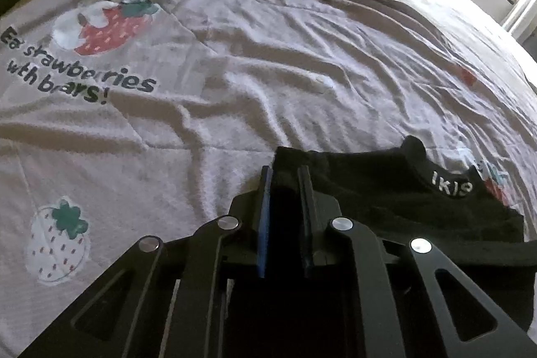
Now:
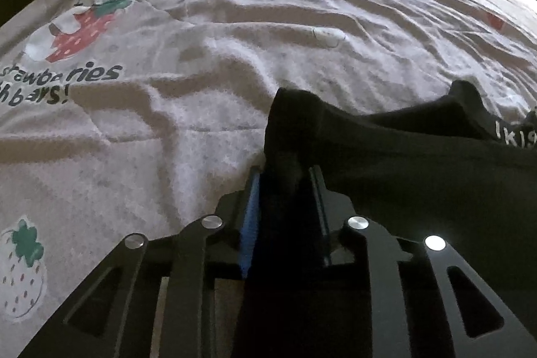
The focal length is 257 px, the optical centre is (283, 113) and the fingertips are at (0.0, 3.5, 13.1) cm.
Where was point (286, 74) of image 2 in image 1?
[283, 112]
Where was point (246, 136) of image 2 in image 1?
[249, 156]
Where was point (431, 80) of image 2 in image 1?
[391, 131]
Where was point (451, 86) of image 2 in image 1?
[405, 138]
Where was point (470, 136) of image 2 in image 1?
[407, 180]
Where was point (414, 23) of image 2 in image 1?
[391, 76]
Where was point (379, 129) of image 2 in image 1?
[343, 167]
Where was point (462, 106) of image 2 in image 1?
[406, 157]
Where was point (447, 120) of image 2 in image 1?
[393, 167]
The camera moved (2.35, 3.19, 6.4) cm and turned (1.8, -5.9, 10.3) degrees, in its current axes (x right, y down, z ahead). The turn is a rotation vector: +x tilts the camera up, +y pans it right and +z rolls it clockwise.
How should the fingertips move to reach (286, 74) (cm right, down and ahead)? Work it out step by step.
In image 1: (283, 112)
Lens distortion: small
With the camera's turn undone = (283, 112) rotated by (-1.8, 5.9, -10.3) degrees = (310, 118)
Parallax in y = 118 - 74 = 44 px
Pixels from centre = 118 - 113 = 5 px
Depth = (focal length × move down - pixels from centre × move ahead) / parallax = (257 × 3.19 - 5 × 6.4) / 44 = (819.83 - 32) / 44 = 787.83 / 44 = 17.9 cm
Right of the camera = (x - centre x) × depth / focal length = (286 - 283) × 17.9 / 257 = 0.2 cm
Down from the camera = (y - centre y) × depth / focal length = (74 - 113) × 17.9 / 257 = -2.7 cm
From the fingertips = (right, down, depth) - fingertips = (0.2, -2.7, 17.9) - (0.0, 3.5, 13.1) = (0.2, -6.2, 4.8) cm
Between the fingers? no
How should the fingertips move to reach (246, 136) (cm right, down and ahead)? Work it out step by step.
In image 1: (249, 156)
Lens distortion: small
With the camera's turn undone = (249, 156) rotated by (-1.8, 5.9, -10.3) degrees = (284, 167)
Parallax in x = 284 - 246 = 38 px
Pixels from centre = 284 - 283 = 1 px
Depth = (focal length × move right - pixels from centre × move ahead) / parallax = (257 × 2.35 - 1 × 6.4) / 38 = (603.95 - 6.4) / 38 = 597.55 / 38 = 15.7 cm
Right of the camera = (x - centre x) × depth / focal length = (246 - 283) × 15.7 / 257 = -2.3 cm
Down from the camera = (y - centre y) × depth / focal length = (136 - 113) × 15.7 / 257 = 1.4 cm
From the fingertips = (right, down, depth) - fingertips = (-2.3, 1.4, 15.7) - (0.0, 3.5, 13.1) = (-2.3, -2.1, 2.6) cm
Between the fingers? no
